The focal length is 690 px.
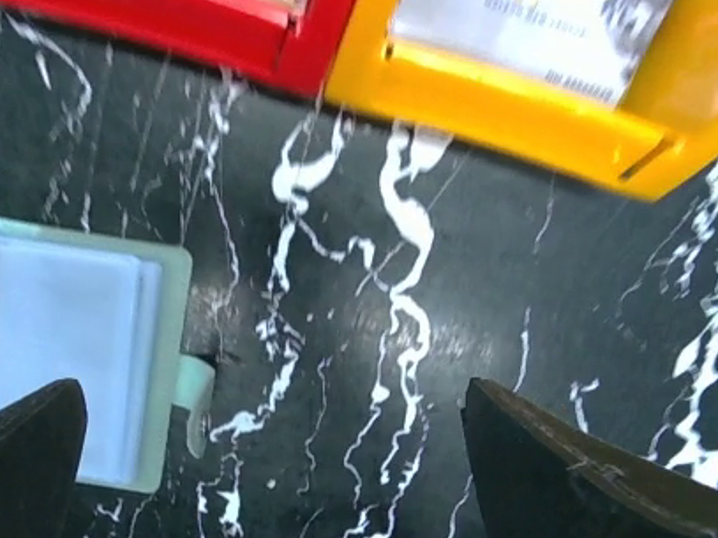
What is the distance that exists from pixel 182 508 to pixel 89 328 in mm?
90

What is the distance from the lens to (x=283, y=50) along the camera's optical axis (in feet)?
0.69

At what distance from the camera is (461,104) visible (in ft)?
0.73

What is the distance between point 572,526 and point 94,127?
0.21 m

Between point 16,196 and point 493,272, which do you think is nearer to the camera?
point 16,196

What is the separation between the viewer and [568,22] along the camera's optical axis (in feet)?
0.81

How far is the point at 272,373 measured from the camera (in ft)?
0.90

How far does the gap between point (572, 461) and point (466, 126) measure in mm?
147

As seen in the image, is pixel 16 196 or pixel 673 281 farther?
pixel 673 281

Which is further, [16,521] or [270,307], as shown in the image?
[270,307]

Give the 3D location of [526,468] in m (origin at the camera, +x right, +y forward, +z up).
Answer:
(0.027, 0.115, -0.033)

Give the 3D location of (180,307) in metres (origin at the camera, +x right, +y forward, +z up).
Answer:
(-0.069, 0.261, -0.015)

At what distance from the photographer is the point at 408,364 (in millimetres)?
281

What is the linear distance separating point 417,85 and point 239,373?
0.13m

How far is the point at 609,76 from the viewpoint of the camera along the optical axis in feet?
0.83

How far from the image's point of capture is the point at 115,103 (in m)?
0.25

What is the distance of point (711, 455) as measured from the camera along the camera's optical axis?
30.7 centimetres

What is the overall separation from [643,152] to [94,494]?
24.4cm

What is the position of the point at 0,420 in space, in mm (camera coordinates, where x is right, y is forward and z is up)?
(-60, 110, -26)

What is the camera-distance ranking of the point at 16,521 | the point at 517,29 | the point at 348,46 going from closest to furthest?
1. the point at 16,521
2. the point at 348,46
3. the point at 517,29

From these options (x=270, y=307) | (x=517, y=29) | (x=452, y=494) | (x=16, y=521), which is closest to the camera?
(x=16, y=521)

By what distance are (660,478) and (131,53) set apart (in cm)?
21.9

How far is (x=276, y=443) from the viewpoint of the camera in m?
0.28
